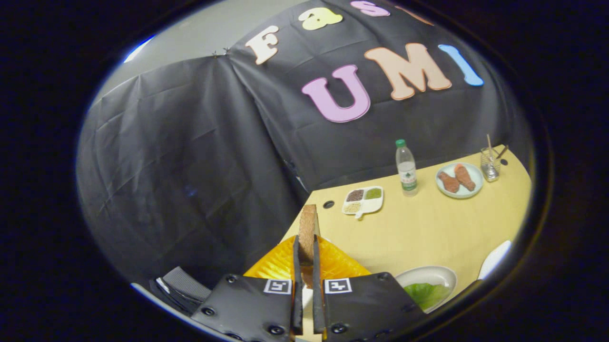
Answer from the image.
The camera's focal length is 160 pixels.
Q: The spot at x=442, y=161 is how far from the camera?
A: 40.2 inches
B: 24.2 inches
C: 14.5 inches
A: B: 24.2 inches
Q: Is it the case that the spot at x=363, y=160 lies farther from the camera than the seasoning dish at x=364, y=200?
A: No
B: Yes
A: B: Yes
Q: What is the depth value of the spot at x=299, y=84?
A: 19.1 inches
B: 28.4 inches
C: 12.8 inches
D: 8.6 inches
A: B: 28.4 inches
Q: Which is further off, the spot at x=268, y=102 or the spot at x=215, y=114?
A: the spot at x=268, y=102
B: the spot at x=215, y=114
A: A: the spot at x=268, y=102
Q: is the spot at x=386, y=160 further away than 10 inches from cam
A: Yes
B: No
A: A: Yes
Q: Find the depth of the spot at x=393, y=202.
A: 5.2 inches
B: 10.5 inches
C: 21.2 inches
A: C: 21.2 inches
